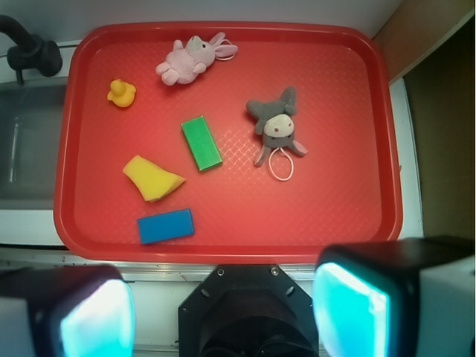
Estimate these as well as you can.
If the pink plush bunny were moved to the other side of the grey plush mouse, which way would it travel in the picture, left or right?
Answer:
Right.
After spinning the image half a turn, is the yellow sponge on the right-hand side?
Answer:
Yes.
Which way, left or right, should you tell someone standing behind the camera and facing the same way to turn so the red tray seen at column 312, row 230 is straight ahead?
Answer:
Right.
Would a photo of the red tray seen at column 312, row 230 taken from the same distance as one of the green block seen at column 201, row 143 show it larger?
Answer:
Yes.
If the yellow sponge were knocked straight sideways toward the farther of the photo's left and right edges, which edge would it head for, left or right?
Answer:
Right.
To shove the yellow duck toward the middle of the image, which side of it do you press on, right or left?
Answer:
Left.
